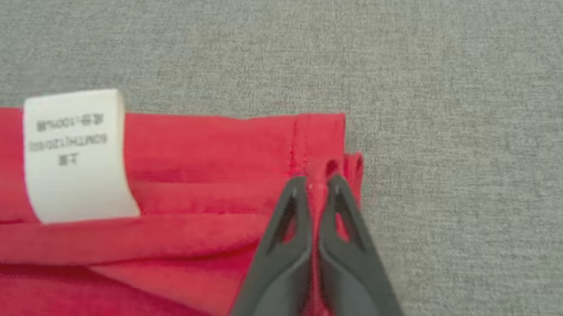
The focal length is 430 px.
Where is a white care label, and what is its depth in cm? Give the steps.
Pixel: (75, 158)
Endpoints: (23, 164), (122, 152)
Size in pixels = √((122 − 23)² + (164 − 152)²) = 100 px
Physical size ≈ 2.4 cm
Distance = focal length × physical size / size in pixels = 430 × 2.4 / 100 = 10.3 cm
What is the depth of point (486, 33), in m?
0.19
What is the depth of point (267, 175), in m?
0.14
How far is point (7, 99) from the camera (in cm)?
18.1
